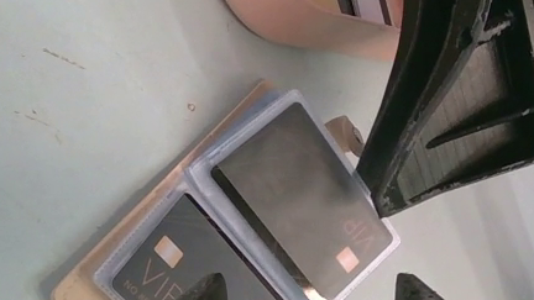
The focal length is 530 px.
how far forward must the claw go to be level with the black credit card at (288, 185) 0.087 m.
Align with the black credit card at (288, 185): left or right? Going by the photo, left.
